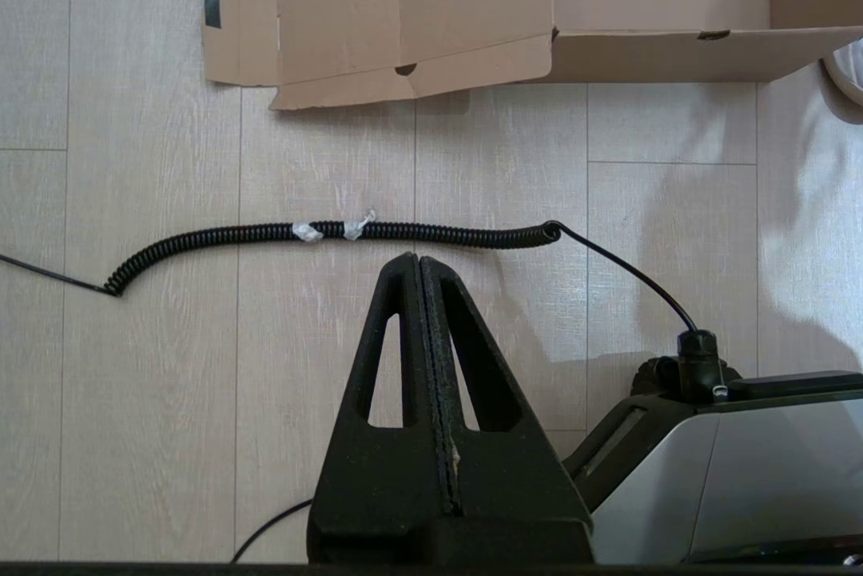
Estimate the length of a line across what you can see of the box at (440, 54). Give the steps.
Actual size ≈ 67.7 cm
Edge pixels: (204, 54), (825, 54)
Apparent size = 825 − 204 = 621 px
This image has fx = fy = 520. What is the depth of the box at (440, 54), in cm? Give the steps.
Distance from the camera = focal length × actual size ÷ apparent size = 520 × 67.7 ÷ 621 = 56.7 cm
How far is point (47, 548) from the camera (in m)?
0.61
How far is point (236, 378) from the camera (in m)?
0.61
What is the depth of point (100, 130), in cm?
61.1
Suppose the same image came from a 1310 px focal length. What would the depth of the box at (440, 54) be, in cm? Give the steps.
Distance from the camera = focal length × actual size ÷ apparent size = 1310 × 67.7 ÷ 621 = 142.8 cm
